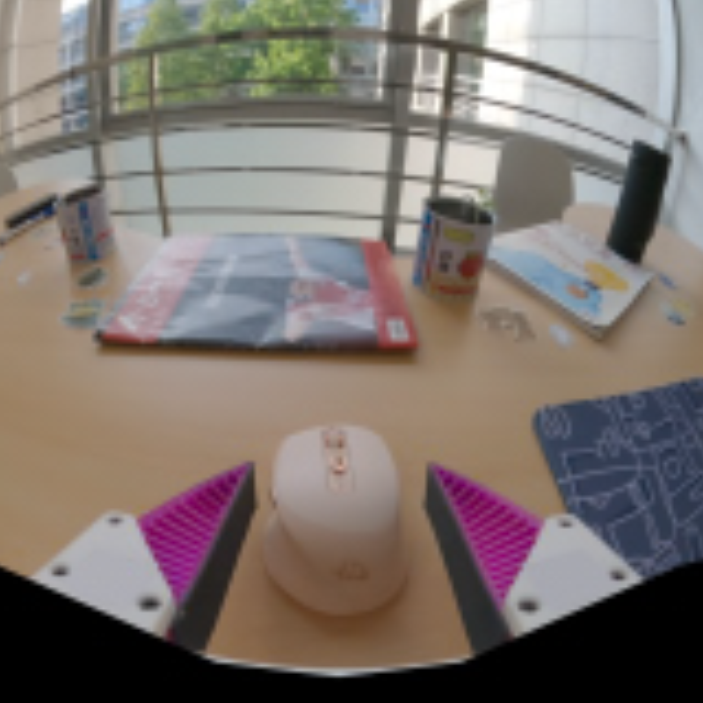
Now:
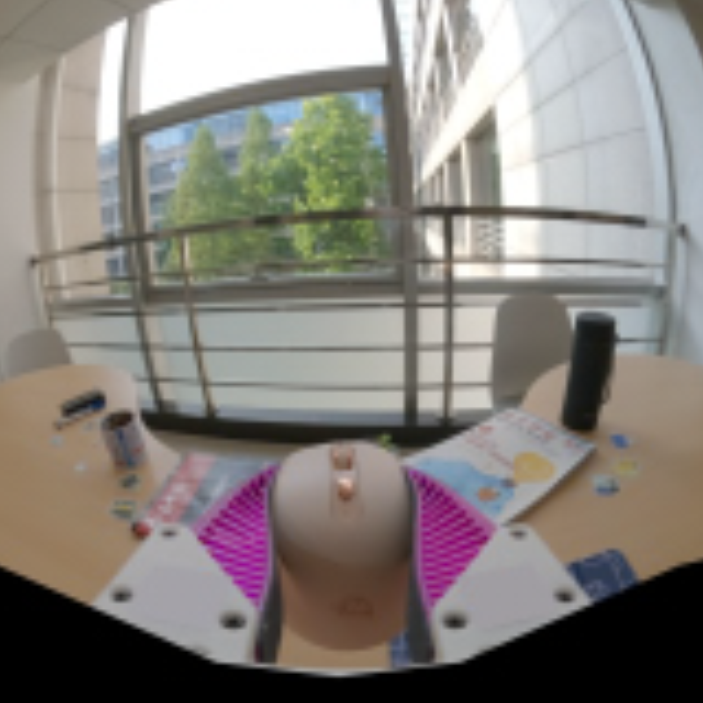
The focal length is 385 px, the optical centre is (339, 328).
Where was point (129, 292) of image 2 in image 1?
[86, 123]
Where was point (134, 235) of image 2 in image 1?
[97, 62]
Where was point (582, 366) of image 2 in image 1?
[635, 190]
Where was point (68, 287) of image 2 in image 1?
[20, 130]
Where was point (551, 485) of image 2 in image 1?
[631, 297]
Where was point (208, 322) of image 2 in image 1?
[173, 143]
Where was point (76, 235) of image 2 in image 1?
[33, 80]
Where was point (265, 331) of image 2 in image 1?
[235, 152]
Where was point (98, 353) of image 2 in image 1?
hidden
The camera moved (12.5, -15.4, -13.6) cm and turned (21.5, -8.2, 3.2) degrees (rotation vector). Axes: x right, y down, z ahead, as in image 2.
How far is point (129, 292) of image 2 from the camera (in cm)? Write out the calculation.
Same point in image 1: (86, 123)
Lens distortion: too large to triangulate
Depth by eye ≈ 210.9 cm
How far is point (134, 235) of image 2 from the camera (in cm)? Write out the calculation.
Same point in image 1: (97, 62)
Lens distortion: too large to triangulate
Depth by eye ≈ 192.4 cm
